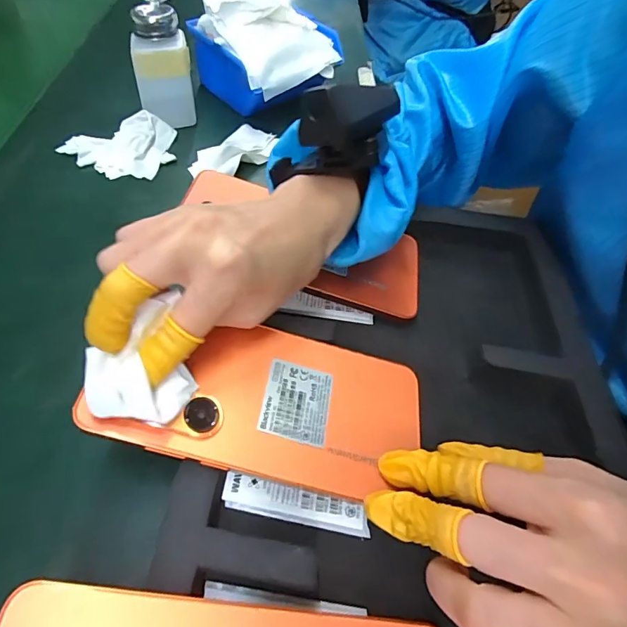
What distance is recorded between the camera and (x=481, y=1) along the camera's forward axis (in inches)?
34.39

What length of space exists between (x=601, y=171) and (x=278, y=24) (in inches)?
12.91

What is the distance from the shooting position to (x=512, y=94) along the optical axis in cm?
26.7

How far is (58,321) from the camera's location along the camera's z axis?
26.9 centimetres

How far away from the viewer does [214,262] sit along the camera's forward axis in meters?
0.179

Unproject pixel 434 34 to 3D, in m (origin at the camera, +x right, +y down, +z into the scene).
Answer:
(0.265, -0.617, 0.900)

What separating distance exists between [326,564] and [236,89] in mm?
406

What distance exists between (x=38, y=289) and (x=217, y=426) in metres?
0.180

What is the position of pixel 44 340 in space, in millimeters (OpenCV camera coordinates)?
(-174, 17, 262)

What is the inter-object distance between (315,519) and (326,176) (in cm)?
18.6

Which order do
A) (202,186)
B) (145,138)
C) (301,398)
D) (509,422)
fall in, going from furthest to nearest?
(145,138) > (202,186) > (509,422) > (301,398)

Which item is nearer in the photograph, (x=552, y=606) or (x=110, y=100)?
(x=552, y=606)

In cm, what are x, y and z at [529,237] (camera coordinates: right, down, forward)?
(15.9, -5.8, 32.7)

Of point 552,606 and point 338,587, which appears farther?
point 338,587

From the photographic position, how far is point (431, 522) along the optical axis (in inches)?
7.12

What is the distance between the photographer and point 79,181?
0.354 m

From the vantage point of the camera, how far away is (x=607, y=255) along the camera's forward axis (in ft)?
0.875

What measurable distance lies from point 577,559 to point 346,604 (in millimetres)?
98

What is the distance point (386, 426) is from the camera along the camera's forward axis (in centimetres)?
23.8

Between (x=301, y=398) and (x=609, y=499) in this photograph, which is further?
(x=301, y=398)

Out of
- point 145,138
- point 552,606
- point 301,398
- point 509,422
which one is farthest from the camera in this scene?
point 145,138

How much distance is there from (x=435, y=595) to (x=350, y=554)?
1.77 inches

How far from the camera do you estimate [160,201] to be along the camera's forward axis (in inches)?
14.03
